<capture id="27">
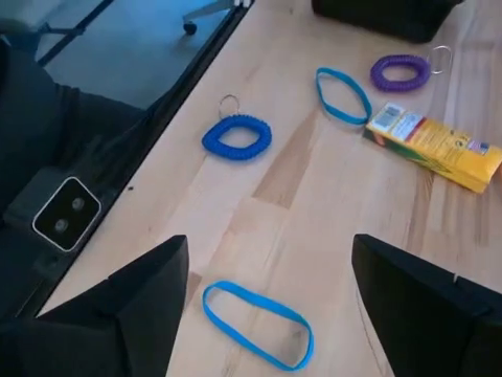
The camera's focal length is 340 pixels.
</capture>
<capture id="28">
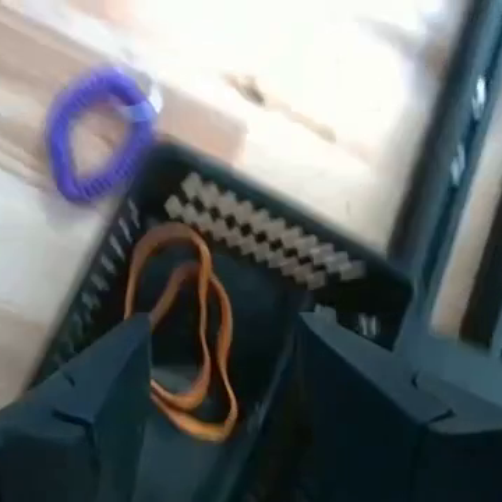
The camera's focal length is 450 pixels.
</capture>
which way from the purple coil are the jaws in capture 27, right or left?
left
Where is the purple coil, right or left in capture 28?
left
